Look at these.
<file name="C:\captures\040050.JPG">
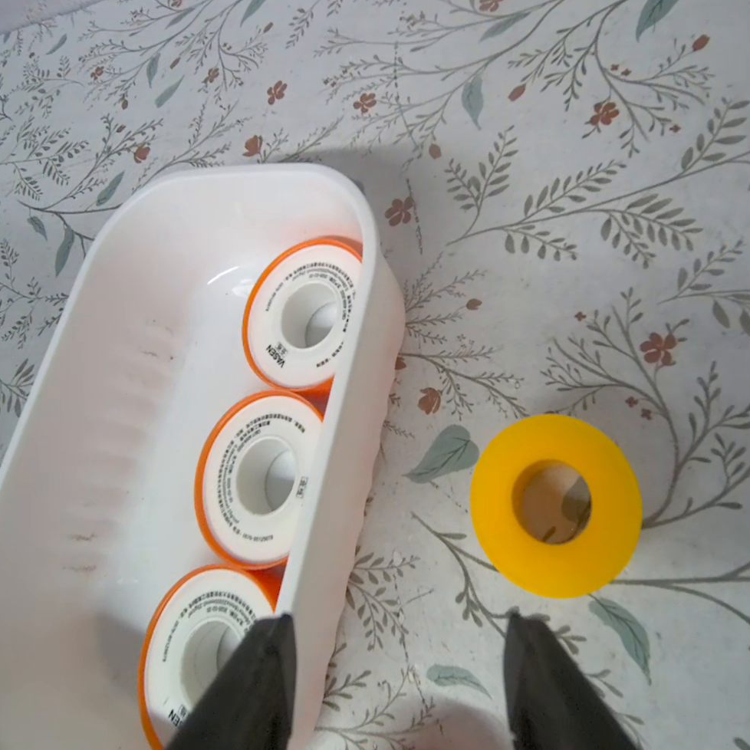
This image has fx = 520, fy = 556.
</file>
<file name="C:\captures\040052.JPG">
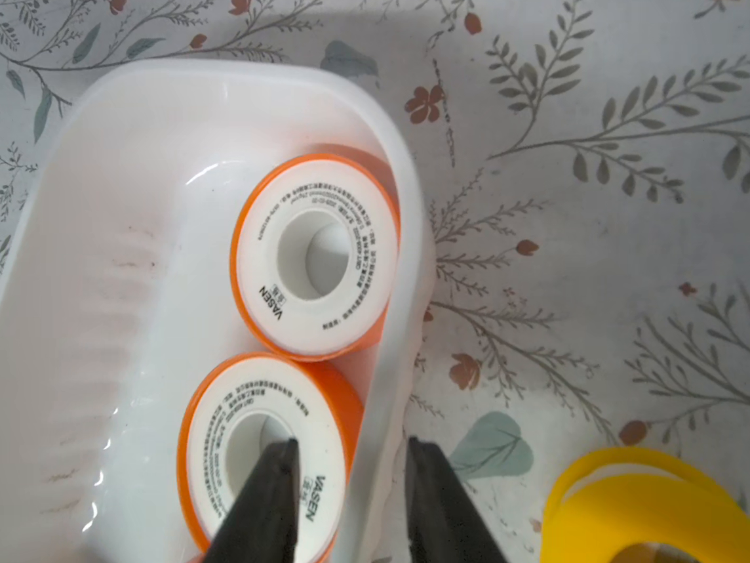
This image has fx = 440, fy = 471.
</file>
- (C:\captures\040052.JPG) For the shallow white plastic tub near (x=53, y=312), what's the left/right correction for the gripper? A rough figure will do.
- left: 0.13 m
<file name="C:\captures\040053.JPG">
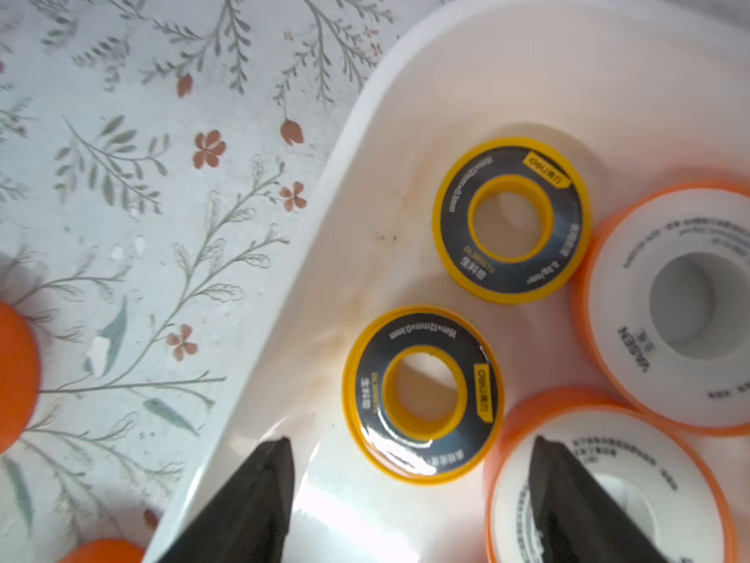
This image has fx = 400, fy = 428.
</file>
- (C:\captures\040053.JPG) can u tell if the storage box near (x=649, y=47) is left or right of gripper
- right
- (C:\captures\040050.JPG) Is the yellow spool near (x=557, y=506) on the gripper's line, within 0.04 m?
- no
